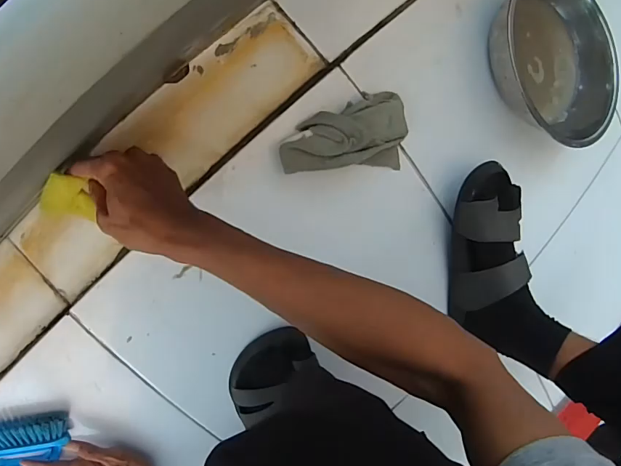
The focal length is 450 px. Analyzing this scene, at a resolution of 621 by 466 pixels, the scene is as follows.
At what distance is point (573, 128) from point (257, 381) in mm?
517

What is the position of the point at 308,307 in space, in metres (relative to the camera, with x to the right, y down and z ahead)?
(-0.001, 0.054, 0.322)

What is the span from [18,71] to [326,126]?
30.1 centimetres

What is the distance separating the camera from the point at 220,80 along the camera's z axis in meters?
0.45

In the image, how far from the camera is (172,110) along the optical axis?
44.4 cm

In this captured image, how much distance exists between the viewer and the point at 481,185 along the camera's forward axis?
47.2 centimetres

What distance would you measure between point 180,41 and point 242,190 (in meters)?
0.17

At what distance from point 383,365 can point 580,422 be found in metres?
0.66

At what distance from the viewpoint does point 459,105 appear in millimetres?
521

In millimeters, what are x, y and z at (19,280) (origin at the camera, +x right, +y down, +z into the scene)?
(-327, 58, 428)

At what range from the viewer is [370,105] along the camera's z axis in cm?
45.2

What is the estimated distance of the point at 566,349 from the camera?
17.26 inches

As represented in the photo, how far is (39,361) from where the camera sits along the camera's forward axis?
0.43m

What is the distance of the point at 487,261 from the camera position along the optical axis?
516 mm

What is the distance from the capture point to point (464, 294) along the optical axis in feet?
1.73

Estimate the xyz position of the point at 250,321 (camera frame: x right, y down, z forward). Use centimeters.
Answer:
(-6.6, 9.9, 48.7)

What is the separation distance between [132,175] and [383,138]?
25.0 centimetres
